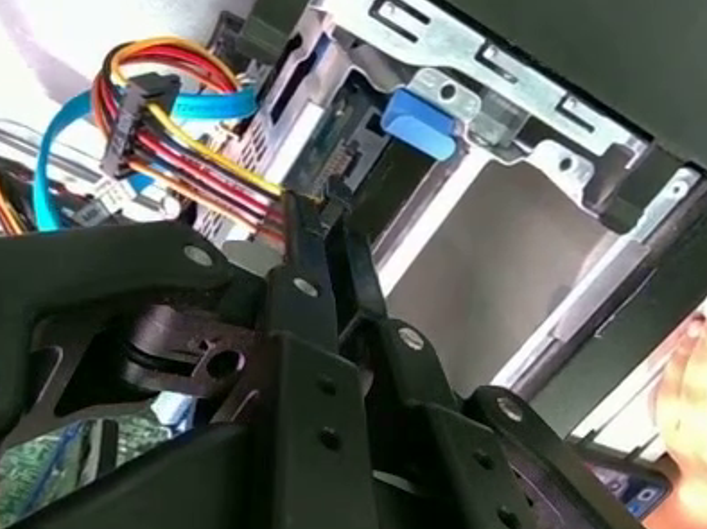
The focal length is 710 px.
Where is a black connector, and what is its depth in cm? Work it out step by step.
Location: (149, 90)
Edge pixels: (114, 178), (159, 74)
Apparent size = √((159 - 114)² + (178 - 74)²) = 113 px
Actual size ≈ 2.6 cm
Depth = focal length × actual size / apparent size = 710 × 2.6 / 113 = 16.3 cm
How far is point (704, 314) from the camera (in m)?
0.40
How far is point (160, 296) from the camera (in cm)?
10.3
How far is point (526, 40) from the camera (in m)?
0.14
